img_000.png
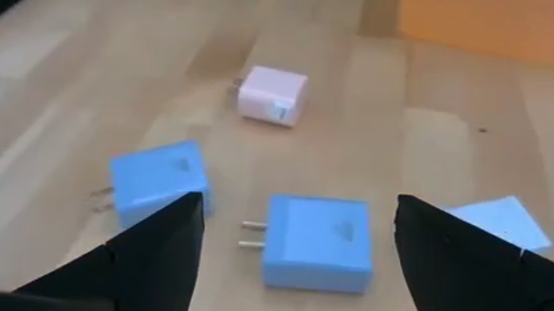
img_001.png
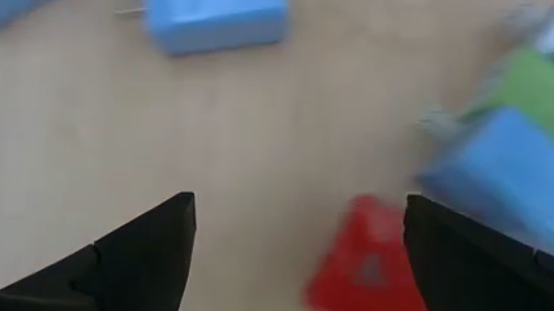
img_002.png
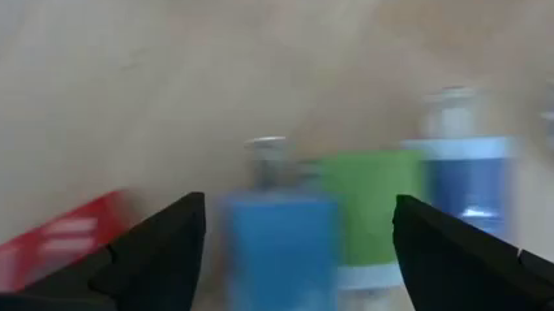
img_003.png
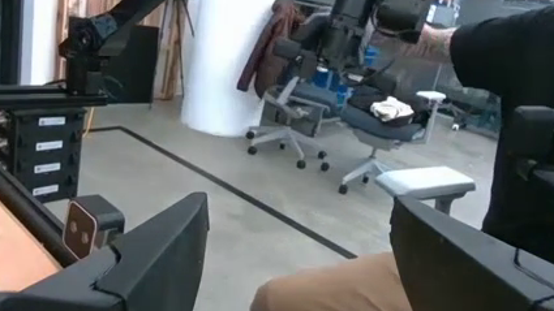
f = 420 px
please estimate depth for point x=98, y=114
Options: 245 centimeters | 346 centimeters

346 centimeters

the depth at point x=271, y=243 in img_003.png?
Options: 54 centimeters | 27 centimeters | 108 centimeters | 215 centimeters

215 centimeters

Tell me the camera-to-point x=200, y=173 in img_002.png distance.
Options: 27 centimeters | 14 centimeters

14 centimeters

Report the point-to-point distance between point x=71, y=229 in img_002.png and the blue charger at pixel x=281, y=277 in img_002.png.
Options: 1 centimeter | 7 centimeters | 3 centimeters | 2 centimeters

7 centimeters

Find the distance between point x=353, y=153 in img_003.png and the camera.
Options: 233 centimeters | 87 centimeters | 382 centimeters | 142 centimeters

382 centimeters

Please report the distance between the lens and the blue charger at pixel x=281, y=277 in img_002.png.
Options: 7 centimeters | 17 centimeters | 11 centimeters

11 centimeters

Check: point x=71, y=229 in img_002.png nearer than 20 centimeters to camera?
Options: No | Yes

Yes

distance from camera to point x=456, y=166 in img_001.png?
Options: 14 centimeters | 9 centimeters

14 centimeters

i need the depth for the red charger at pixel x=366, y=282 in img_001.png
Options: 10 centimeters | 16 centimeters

16 centimeters

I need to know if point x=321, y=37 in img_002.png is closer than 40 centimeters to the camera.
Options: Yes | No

Yes

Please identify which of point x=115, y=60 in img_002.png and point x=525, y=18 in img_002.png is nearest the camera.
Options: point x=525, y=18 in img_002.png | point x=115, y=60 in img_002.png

point x=115, y=60 in img_002.png

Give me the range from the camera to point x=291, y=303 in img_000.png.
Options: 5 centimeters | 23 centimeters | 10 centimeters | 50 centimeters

23 centimeters

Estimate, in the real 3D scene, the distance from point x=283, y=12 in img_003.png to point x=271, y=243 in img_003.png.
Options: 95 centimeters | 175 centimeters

175 centimeters

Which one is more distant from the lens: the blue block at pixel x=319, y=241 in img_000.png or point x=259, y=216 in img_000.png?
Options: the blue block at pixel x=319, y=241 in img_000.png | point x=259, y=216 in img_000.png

point x=259, y=216 in img_000.png

